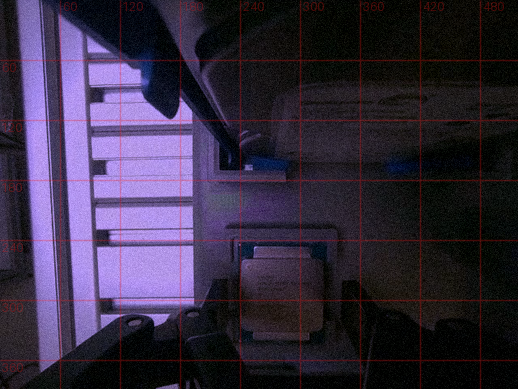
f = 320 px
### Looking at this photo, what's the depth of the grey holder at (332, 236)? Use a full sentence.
In this image, the depth of the grey holder at (332, 236) is roughly 16 cm.

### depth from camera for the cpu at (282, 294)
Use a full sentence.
The cpu at (282, 294) is at a depth of 16 cm.

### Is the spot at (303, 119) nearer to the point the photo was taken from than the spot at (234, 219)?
yes

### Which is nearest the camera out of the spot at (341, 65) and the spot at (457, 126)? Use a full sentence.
For the spot at (341, 65) versus the spot at (457, 126), closer to the camera is the spot at (341, 65).

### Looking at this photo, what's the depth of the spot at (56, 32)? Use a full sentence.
The image puts the spot at (56, 32) at a depth of 18 cm.

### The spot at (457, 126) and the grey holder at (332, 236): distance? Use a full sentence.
The Euclidean distance from the spot at (457, 126) to the grey holder at (332, 236) measures 9 cm.

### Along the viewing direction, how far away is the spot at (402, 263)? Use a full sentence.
The z-distance from the camera to the spot at (402, 263) is 17 cm.

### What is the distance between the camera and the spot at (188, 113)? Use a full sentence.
The camera sees the spot at (188, 113) at a depth of 18 cm.

